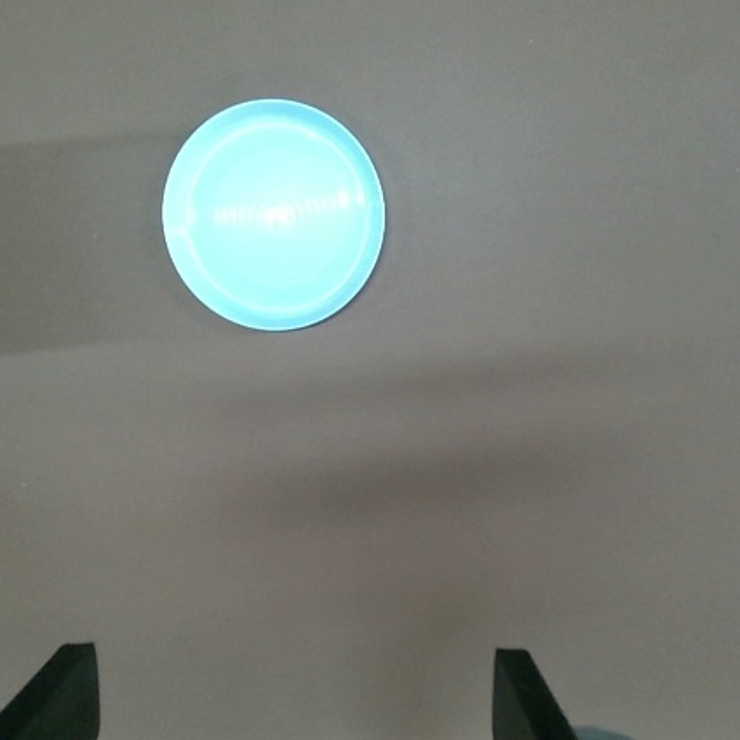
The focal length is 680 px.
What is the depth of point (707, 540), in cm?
62.7
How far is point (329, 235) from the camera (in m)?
0.574
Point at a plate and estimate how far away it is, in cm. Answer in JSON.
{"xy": [272, 211], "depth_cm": 57.2}
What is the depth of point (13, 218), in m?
0.587
